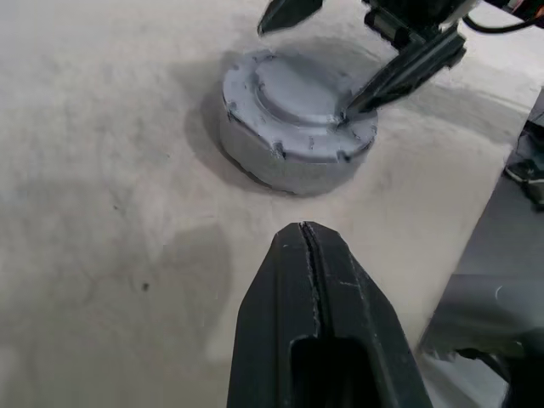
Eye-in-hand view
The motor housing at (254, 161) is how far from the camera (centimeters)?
18.2
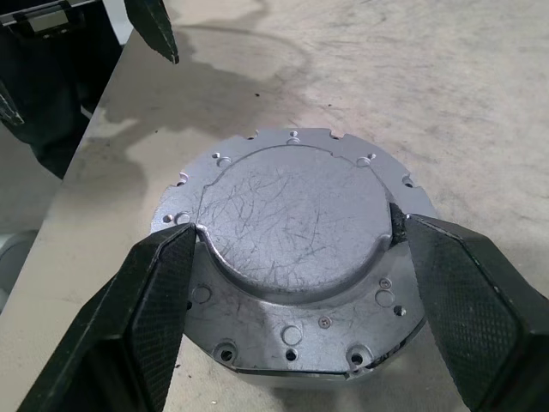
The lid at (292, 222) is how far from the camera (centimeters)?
10.0
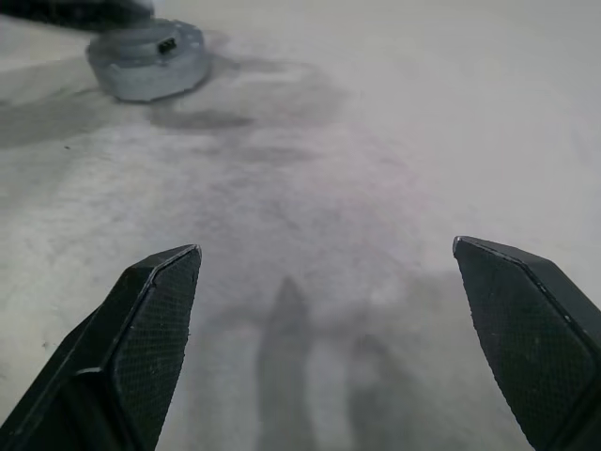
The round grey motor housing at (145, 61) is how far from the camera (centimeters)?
26.5
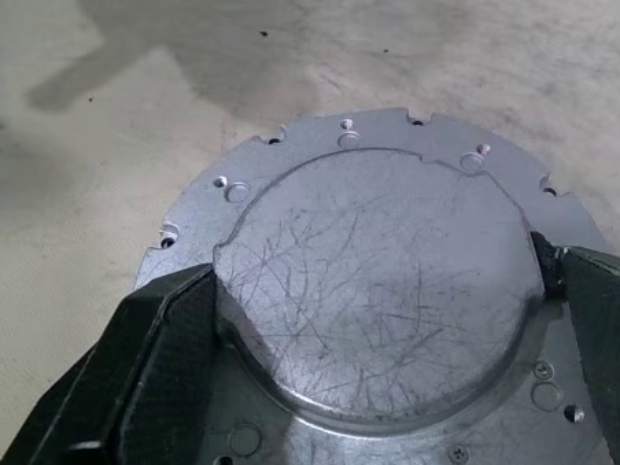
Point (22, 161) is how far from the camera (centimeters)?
17.0
